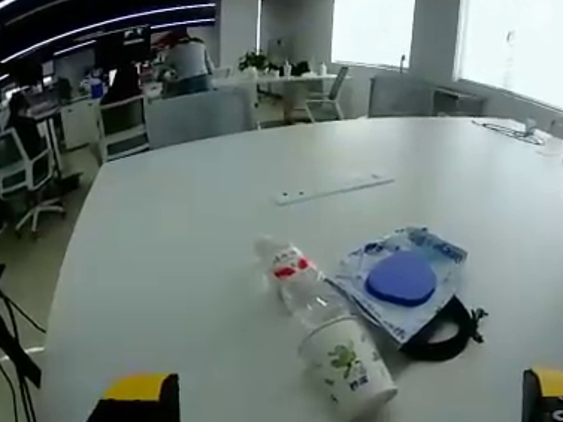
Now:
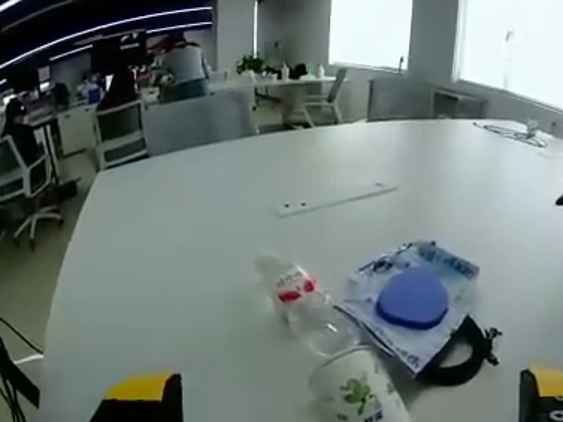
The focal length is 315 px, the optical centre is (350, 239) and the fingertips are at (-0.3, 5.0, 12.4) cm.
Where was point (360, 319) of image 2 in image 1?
[349, 292]
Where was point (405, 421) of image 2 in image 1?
[389, 387]
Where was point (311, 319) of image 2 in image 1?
[303, 295]
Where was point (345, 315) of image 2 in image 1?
[336, 288]
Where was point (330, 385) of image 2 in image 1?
[319, 352]
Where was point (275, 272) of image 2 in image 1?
[272, 252]
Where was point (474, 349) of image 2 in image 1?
[460, 328]
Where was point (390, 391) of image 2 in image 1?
[375, 359]
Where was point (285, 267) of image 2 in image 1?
[281, 247]
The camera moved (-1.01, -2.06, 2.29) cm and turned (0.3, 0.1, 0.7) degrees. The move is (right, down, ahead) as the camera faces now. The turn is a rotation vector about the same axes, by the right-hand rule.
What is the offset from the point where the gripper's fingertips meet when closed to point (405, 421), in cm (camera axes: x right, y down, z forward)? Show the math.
In image 1: (389, 387)
Lens distortion: too large to triangulate
Depth by eye ≈ 22.0 cm
Right of the camera ≈ 4.4 cm
Down from the camera ≈ 14.6 cm
From the fingertips = (right, down, depth) − fingertips = (4.4, 14.6, 22.0) − (-0.3, 5.0, 12.4) = (4.7, 9.6, 9.6) cm
Would the fingertips close on that exact spot? no
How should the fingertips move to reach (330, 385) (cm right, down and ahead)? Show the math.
In image 1: (319, 352)
Lens distortion: too large to triangulate
Depth by eye ≈ 24.4 cm
Right of the camera ≈ -1.7 cm
Down from the camera ≈ 12.3 cm
From the fingertips = (right, down, depth) − fingertips = (-1.7, 12.3, 24.4) − (-0.3, 5.0, 12.4) = (-1.4, 7.3, 12.0) cm
Would the fingertips close on that exact spot? no
